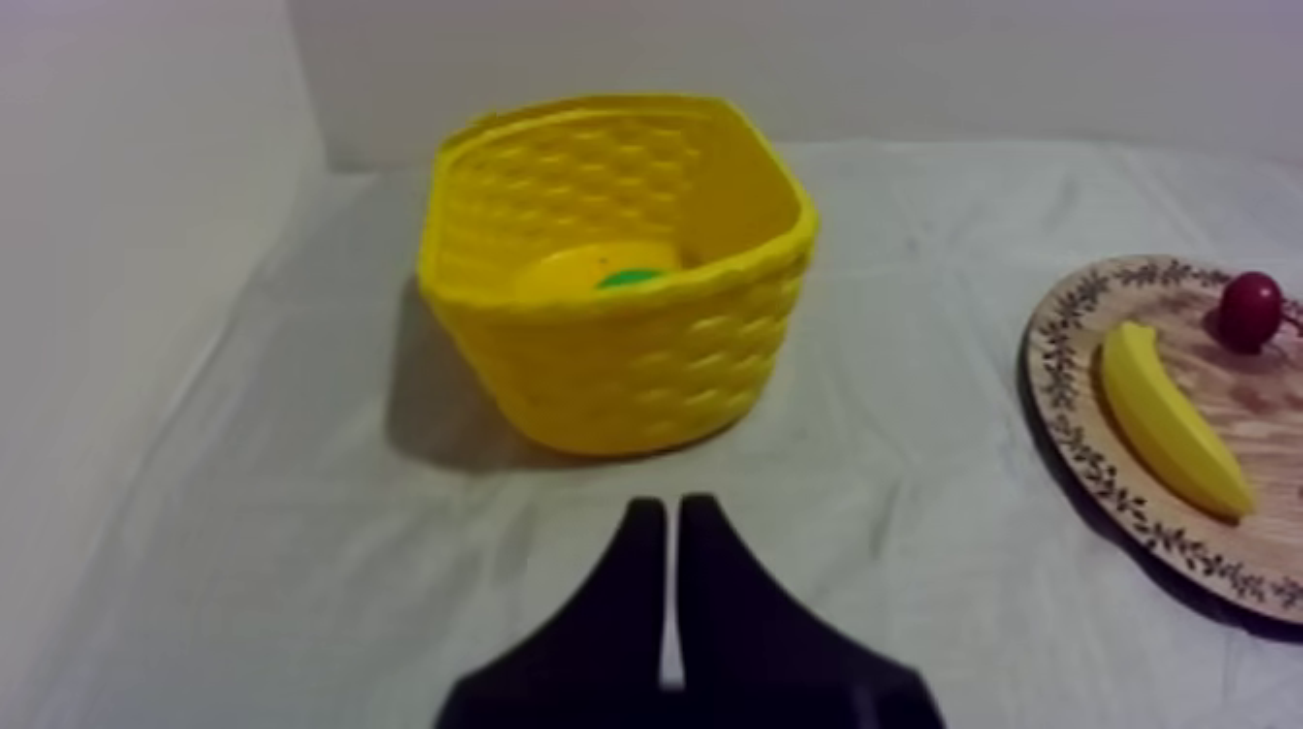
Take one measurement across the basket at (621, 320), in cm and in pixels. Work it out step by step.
Real span ~ 17.7 cm
Opposite edges: (417, 275), (803, 275)
Apparent span = 803 - 417 = 386 px
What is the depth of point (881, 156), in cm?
64.6
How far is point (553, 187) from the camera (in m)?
0.507
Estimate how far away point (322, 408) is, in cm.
43.6
